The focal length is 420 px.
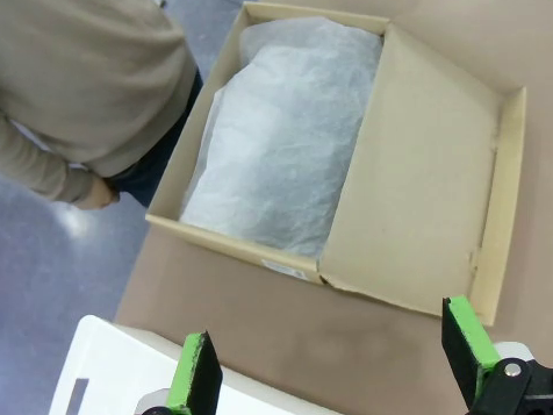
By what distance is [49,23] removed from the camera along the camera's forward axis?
0.463 m

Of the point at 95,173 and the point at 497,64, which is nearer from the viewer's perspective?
the point at 497,64

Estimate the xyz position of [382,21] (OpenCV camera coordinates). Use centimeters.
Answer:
(13.5, -23.7, 49.2)

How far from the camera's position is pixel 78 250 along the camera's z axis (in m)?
1.727

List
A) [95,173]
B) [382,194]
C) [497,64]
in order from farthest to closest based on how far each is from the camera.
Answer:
[95,173] → [497,64] → [382,194]

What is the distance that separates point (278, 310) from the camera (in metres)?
0.530

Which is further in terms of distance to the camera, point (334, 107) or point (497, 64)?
point (497, 64)

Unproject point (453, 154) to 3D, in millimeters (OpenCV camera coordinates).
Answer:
(220, -65, 491)

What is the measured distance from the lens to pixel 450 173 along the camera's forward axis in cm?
48.6

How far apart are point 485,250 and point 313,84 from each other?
300 mm

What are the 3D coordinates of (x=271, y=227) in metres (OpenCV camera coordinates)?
(-0.006, 0.023, 0.487)

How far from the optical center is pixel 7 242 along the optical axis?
1.849m

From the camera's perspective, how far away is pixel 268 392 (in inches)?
17.64

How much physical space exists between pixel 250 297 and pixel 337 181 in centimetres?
18.9

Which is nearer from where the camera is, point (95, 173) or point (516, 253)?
point (516, 253)

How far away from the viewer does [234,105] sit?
0.494m

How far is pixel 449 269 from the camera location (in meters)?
0.474

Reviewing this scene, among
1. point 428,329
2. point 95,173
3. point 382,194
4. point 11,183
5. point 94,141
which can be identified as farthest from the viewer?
point 11,183

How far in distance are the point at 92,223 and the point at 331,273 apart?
1.589 meters

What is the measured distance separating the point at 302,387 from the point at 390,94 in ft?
1.217

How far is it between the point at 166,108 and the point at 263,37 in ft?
0.817

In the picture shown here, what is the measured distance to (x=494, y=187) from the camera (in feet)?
1.675

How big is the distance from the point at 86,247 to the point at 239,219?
4.891 ft
